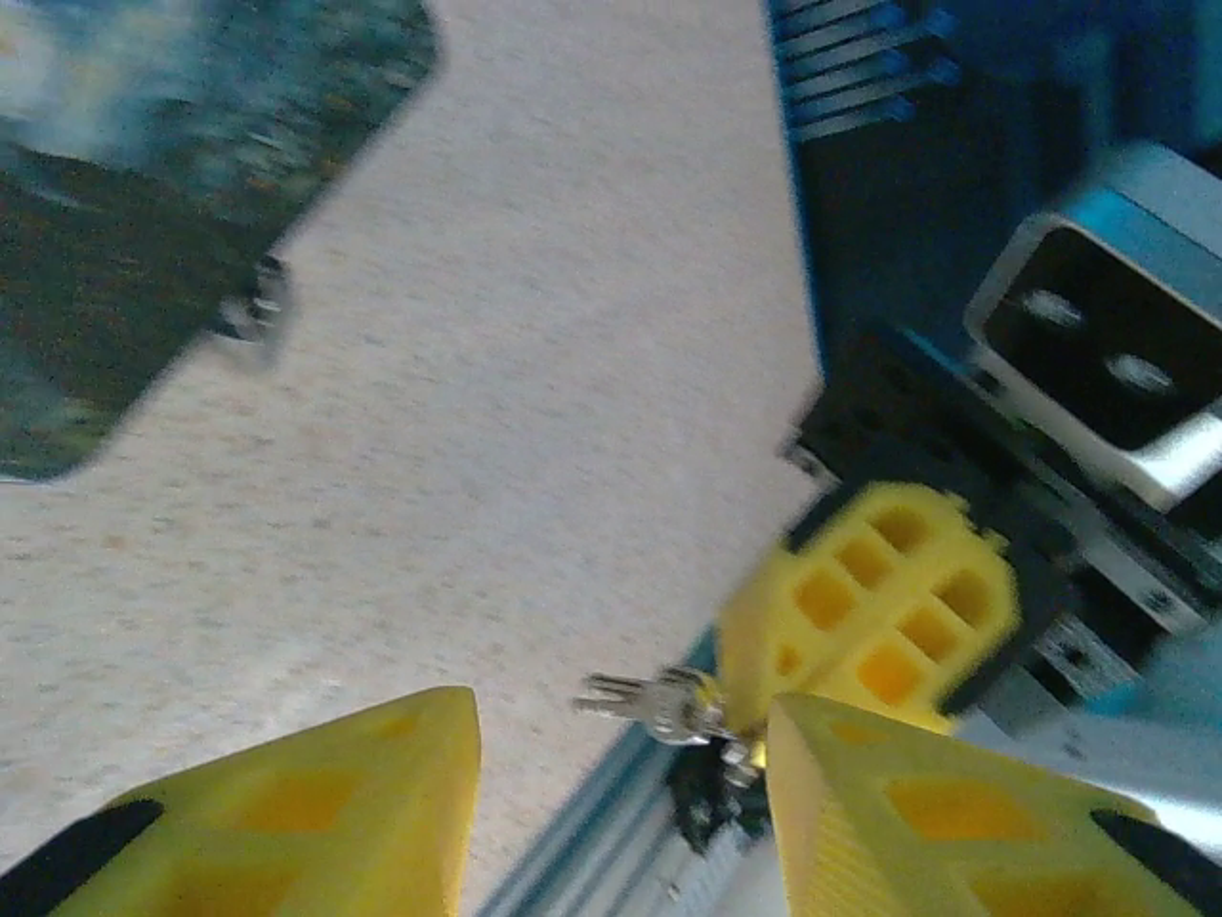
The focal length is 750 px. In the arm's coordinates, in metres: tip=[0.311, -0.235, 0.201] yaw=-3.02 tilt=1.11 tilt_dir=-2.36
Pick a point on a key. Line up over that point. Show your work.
Key: at (676, 705)
Where the gripper would land: (28, 627)
Error right in the picture ≈ 0.062 m
Error up in the picture ≈ -0.012 m
Picture right, in the arm's axes = (cos(yaw), sin(yaw)) = (cos(-3.02), sin(-3.02)) = (-0.993, -0.121)
Picture up, in the arm's axes = (-sin(yaw), cos(yaw)) = (0.121, -0.993)
Move = error right × picture right + error up × picture up = 0.062 × (-0.993, -0.121) + (-0.012) × (0.121, -0.993) = (-0.063, 0.004) m
Goal = tip + move = (0.311, -0.235) + (-0.063, 0.004) = (0.248, -0.231) m
Distance to move = √((-0.063)² + 0.004²) = 0.063 m
Lined up already (within 0.02 m)? 0.063 ≥ 0.02, so no
